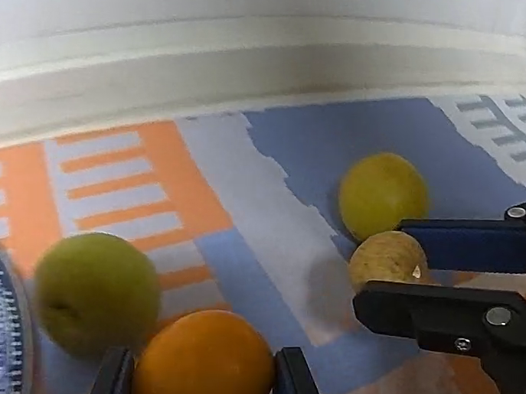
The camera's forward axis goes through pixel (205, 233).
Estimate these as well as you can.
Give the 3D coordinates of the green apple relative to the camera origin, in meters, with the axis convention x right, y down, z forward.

(-0.036, 0.018, 0.158)

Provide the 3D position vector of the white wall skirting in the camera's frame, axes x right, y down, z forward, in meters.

(-0.046, -0.116, 0.297)

